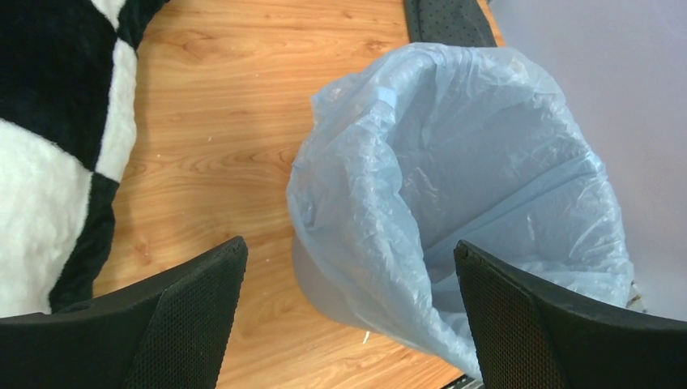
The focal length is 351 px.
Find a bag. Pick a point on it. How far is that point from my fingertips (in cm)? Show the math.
Where the fingertips would meet: at (348, 242), depth ~ 14.9 cm
Bag: at (454, 146), depth ~ 38.2 cm
Ahead = object depth - fingertip depth = 38.2 - 14.9 = 23.3 cm
Right of the fingertips ~ 11.5 cm
Down from the fingertips ~ -7.5 cm
Straight-line distance = sqrt(ahead**2 + right**2 + down**2) = sqrt(23.3**2 + 11.5**2 + (-7.5)**2) = 27.0 cm
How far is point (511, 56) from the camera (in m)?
0.295
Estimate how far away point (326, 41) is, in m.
0.582
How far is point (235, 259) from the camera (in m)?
0.135
